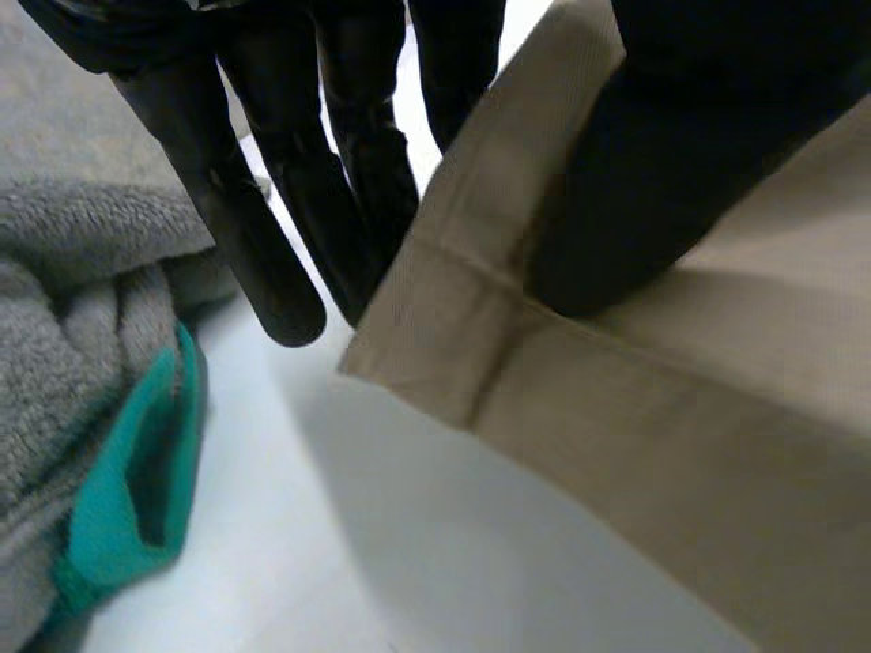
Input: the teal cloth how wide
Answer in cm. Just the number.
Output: 3.0
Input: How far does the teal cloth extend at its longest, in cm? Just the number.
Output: 10.2
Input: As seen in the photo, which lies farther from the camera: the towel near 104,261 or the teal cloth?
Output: towel
